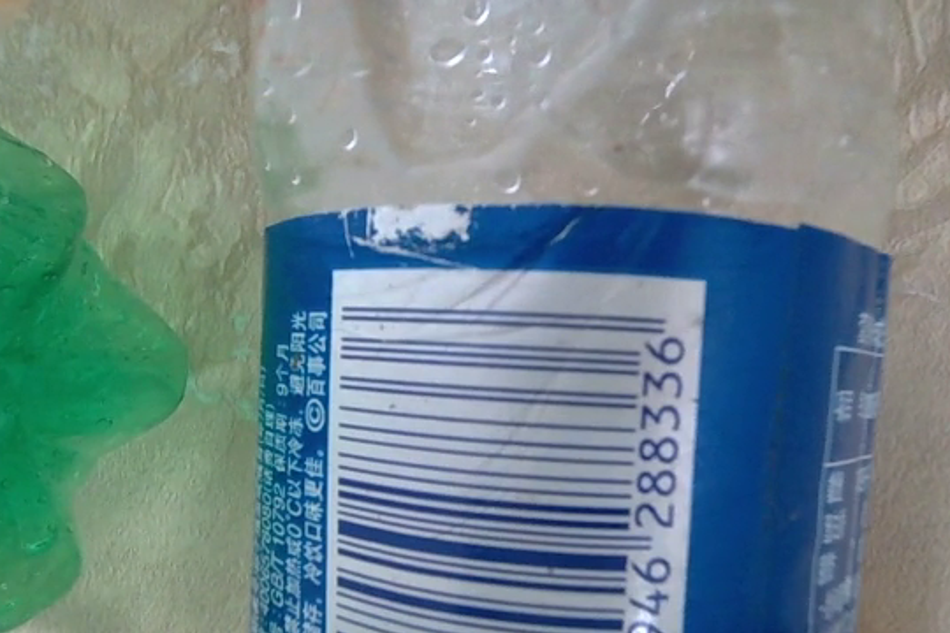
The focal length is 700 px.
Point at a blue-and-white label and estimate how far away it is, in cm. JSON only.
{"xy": [565, 438], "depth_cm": 5.0}
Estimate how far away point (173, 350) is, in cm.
9.0
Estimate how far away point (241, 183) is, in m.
0.11
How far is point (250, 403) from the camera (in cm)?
10.9
